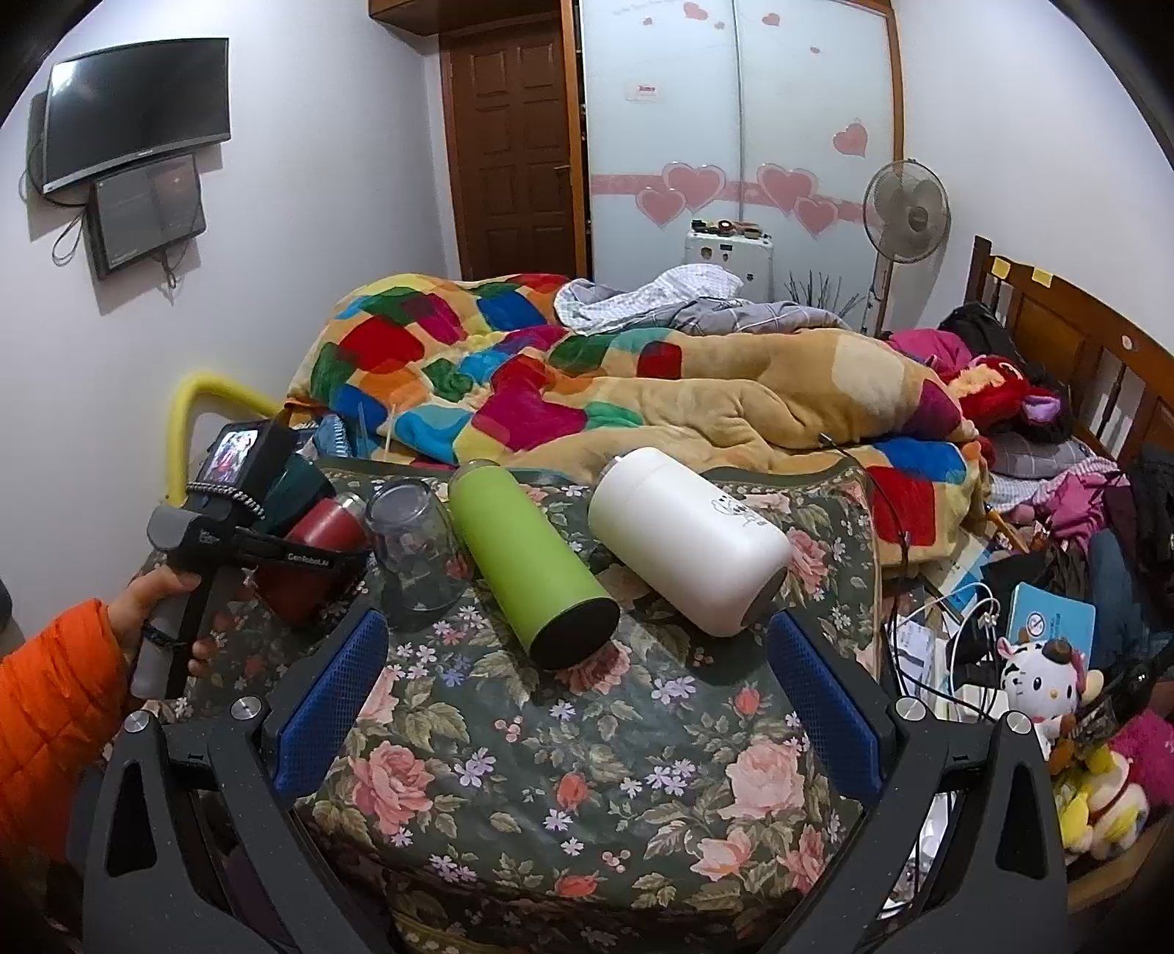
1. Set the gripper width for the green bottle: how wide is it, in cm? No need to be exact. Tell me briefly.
The green bottle: about 6 cm.
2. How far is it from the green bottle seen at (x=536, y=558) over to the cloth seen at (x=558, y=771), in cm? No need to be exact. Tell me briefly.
Around 14 cm, point to point.
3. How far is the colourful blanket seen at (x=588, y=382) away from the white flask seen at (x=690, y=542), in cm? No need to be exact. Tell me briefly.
~53 cm
